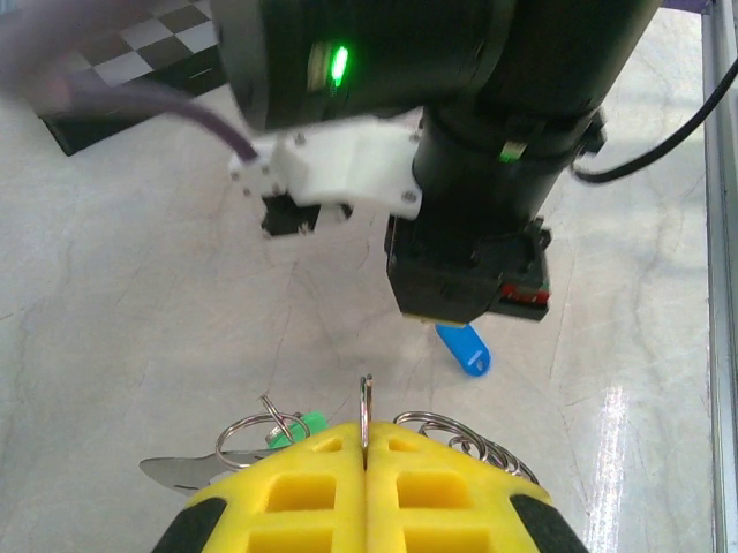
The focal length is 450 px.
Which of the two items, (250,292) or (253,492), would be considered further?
(250,292)

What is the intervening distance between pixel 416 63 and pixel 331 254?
9.31 inches

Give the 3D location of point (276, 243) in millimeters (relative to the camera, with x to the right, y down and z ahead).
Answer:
(-64, -26, 339)

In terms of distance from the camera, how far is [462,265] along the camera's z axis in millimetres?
173

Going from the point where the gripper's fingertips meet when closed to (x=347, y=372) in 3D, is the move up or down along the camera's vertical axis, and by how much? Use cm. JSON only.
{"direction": "down", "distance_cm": 2.4}

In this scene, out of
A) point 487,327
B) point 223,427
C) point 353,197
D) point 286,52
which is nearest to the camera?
point 286,52

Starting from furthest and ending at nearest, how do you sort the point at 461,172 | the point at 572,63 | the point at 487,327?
the point at 487,327 > the point at 461,172 > the point at 572,63

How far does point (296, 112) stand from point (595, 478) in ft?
0.832

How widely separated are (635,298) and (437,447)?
291mm

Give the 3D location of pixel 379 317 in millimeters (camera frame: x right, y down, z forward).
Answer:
(12, 26, 305)

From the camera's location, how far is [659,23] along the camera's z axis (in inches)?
19.62

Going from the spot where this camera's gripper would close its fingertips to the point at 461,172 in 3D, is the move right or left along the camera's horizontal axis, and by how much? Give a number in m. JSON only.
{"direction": "right", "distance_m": 0.035}

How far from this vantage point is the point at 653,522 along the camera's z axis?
0.236 meters

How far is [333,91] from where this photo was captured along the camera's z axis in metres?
0.098

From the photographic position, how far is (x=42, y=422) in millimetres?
268

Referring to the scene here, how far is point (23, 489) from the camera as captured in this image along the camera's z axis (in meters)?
0.248

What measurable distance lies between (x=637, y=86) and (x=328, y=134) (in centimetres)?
39.0

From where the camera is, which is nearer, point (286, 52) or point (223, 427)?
point (286, 52)

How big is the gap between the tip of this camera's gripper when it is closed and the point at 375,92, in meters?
0.078

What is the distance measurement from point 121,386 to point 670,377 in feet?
1.121

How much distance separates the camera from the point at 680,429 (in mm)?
262

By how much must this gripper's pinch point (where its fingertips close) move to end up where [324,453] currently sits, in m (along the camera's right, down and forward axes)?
(-0.007, -0.005, -0.016)

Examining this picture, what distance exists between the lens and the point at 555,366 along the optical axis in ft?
0.931

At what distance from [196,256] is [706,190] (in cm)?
40.7

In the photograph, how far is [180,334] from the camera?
299 mm

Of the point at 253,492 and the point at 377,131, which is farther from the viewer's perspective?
the point at 377,131

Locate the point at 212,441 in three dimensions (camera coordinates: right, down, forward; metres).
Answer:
(-0.087, 0.095, 0.261)
